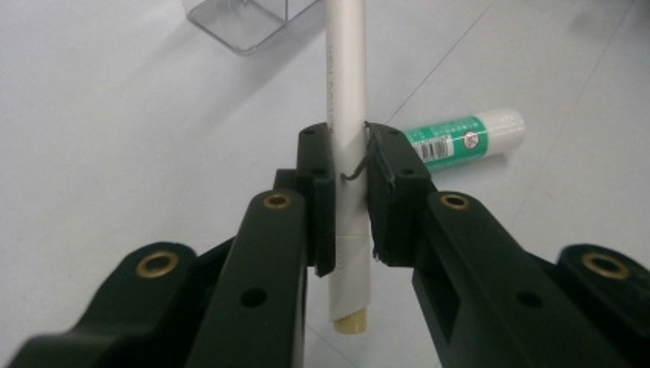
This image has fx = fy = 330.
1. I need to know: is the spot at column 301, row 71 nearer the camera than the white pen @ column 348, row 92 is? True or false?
False.
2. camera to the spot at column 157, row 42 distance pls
217 millimeters.
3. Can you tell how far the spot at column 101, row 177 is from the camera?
174 millimeters.
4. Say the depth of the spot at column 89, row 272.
153 millimeters.
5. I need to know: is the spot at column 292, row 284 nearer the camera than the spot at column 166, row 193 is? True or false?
True.
